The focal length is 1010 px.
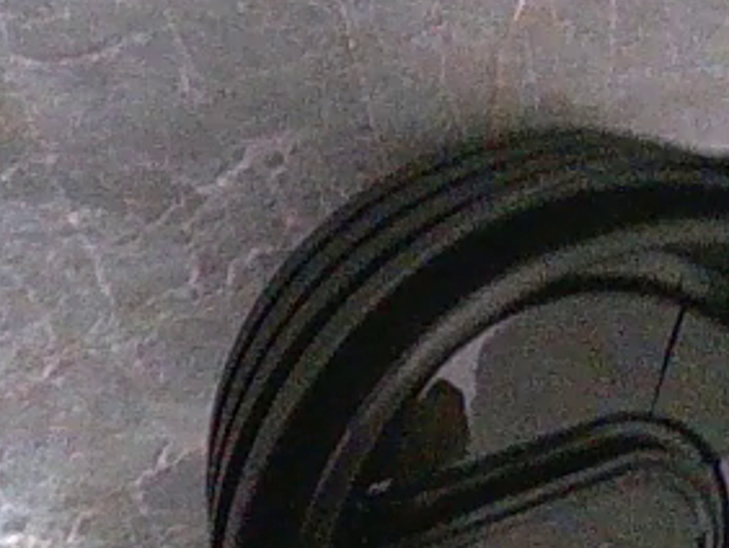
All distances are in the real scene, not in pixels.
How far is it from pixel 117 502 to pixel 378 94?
7.3cm

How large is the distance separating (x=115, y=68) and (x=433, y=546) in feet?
0.252

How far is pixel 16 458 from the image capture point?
15.1 cm

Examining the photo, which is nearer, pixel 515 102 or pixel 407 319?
pixel 407 319

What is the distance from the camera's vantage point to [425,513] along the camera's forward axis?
111 millimetres

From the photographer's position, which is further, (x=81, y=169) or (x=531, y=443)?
(x=81, y=169)

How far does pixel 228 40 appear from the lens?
0.139 meters

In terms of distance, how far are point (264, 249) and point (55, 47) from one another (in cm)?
4.0

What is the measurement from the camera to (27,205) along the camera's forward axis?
0.466 feet

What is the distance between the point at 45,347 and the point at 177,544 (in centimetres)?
3.7

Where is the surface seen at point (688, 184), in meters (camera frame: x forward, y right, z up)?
(0.096, 0.030, 0.008)

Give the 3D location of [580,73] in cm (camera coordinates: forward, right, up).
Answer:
(14.3, 3.0, 2.8)

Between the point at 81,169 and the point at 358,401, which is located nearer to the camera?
the point at 358,401

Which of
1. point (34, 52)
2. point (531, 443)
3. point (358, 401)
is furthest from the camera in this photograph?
point (34, 52)

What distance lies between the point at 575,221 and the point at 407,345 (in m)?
0.019

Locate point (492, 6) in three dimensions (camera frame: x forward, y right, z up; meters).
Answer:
(0.140, 0.017, 0.036)

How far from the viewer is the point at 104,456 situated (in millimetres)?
151

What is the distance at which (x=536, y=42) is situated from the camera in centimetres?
14.1

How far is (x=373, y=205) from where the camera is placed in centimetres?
12.1

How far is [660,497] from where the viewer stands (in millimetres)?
120

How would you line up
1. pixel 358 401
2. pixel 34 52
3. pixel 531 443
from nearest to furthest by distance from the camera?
pixel 358 401 → pixel 531 443 → pixel 34 52

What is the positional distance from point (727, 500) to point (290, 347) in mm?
61

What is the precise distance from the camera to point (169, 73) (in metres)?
0.139
